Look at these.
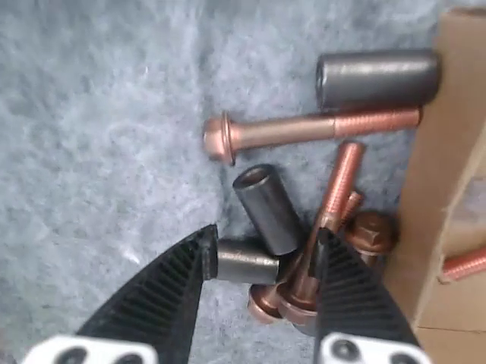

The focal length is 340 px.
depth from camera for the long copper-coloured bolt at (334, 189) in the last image 13.3 cm.
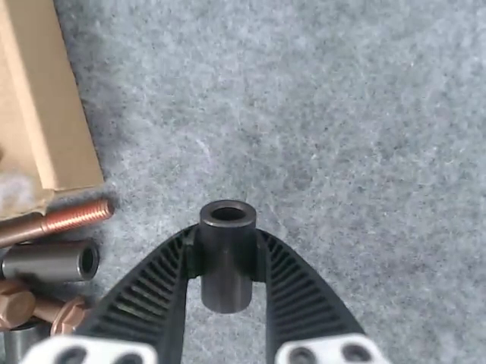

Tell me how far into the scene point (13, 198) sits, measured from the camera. 12.2 cm.
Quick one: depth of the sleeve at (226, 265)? 11.4 cm.
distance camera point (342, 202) 15.5 cm.
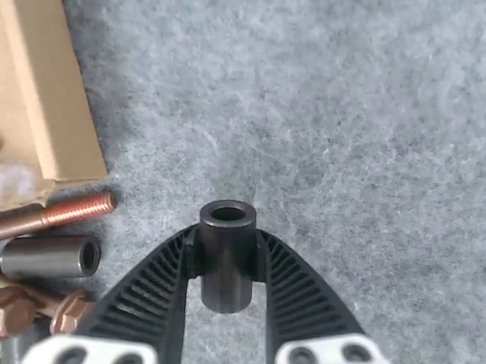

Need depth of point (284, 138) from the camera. 15.2 cm.
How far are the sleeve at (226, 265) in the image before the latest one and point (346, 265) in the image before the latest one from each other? 6.7 cm.
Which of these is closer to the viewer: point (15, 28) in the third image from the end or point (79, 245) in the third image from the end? Point (15, 28) in the third image from the end.
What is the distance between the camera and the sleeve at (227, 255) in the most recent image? 11.3 cm.
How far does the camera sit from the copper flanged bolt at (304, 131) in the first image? 12.6 cm.
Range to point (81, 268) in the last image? 14.3 cm.
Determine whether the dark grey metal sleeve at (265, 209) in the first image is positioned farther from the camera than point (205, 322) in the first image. No.
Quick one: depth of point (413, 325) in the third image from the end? 12.2 cm.
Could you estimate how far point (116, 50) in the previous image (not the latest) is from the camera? 16.2 cm.
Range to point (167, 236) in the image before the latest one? 16.2 cm.
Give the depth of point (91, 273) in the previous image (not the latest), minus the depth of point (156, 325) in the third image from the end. 7.3 cm.
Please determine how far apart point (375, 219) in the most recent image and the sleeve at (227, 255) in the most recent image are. 7.2 cm.
